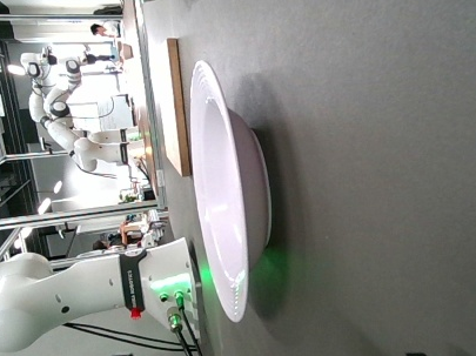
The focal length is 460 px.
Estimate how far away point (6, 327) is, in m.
0.775
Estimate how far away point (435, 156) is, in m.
0.155
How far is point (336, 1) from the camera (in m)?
0.207
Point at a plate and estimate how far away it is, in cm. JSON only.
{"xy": [243, 233], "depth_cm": 28.9}
